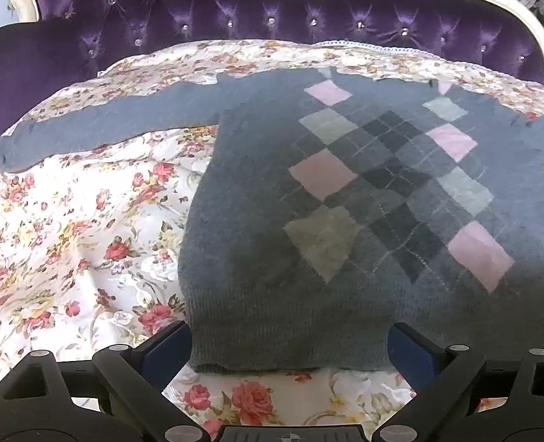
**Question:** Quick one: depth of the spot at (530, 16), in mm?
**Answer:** Estimated at 559 millimeters.

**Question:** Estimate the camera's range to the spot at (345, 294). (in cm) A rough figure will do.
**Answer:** Maybe 22 centimeters.

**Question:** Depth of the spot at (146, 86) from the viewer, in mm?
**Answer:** Close to 522 millimeters.

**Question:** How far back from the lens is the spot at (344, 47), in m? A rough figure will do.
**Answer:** Its depth is about 0.66 meters.

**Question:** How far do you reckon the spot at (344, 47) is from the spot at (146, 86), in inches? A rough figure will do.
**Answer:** It's about 15 inches.

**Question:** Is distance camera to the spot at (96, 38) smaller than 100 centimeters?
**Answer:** yes

